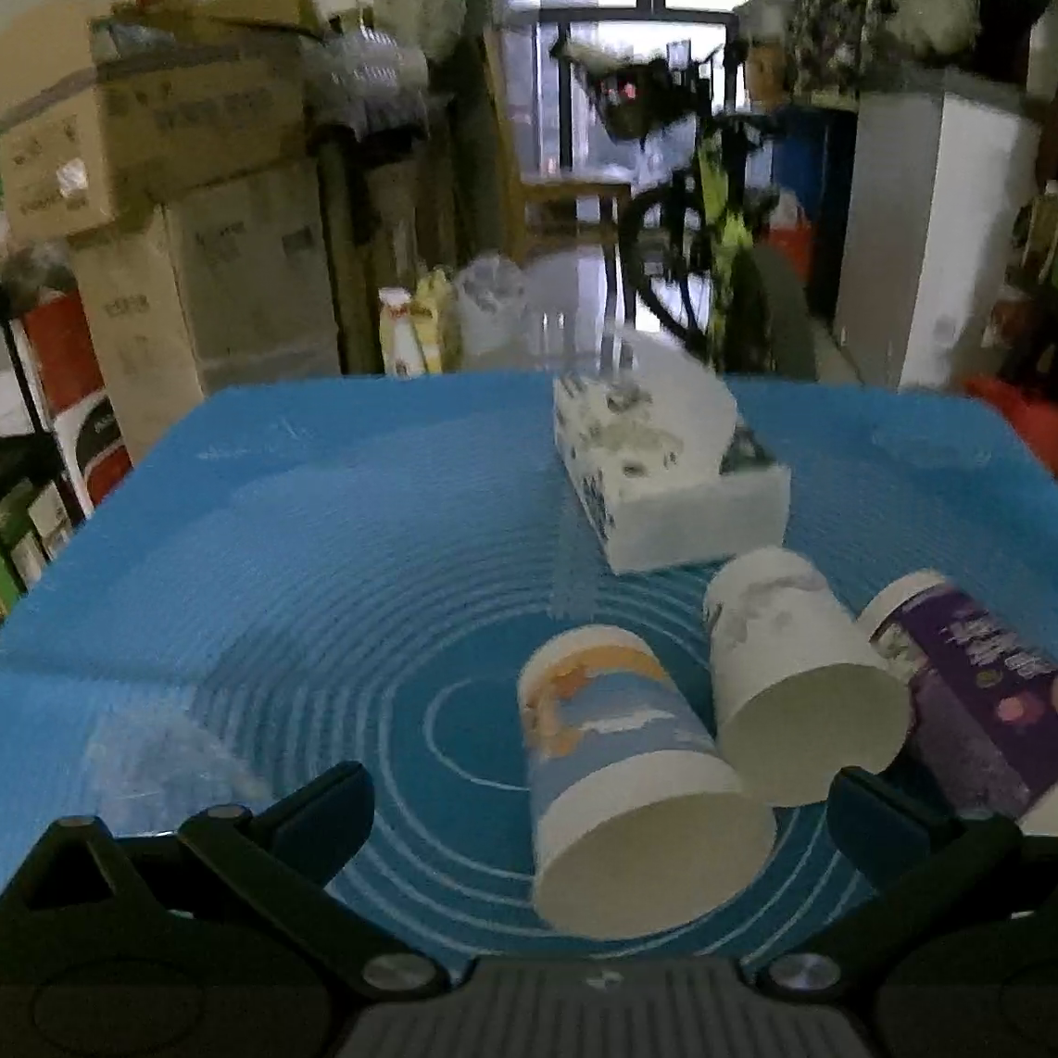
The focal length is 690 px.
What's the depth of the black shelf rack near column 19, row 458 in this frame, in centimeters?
79.0
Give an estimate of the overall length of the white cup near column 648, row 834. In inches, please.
3.7
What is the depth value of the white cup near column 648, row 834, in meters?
0.168
